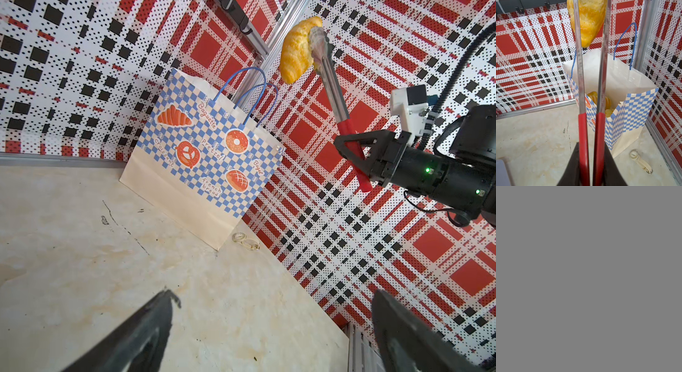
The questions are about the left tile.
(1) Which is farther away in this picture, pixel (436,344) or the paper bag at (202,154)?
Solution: The paper bag at (202,154).
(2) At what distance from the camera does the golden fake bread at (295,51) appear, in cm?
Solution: 38.0 cm.
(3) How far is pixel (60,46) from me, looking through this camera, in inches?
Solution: 15.7 in.
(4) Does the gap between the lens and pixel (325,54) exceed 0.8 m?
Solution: No.
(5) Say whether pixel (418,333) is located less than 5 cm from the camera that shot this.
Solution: No.
